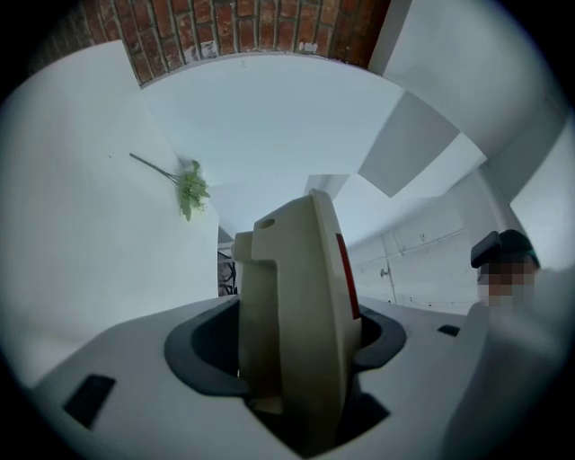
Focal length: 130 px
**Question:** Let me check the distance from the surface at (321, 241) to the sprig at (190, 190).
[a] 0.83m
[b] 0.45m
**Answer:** [b]

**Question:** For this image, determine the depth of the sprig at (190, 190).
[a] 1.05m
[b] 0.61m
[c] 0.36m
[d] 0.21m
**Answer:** [c]

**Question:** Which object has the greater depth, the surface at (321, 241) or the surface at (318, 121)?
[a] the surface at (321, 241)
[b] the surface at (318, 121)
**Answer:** [b]

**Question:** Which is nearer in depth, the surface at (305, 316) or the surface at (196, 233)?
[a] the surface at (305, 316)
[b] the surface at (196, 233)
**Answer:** [a]

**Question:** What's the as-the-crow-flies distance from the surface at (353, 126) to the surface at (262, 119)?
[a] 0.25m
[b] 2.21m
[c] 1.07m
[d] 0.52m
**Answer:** [a]

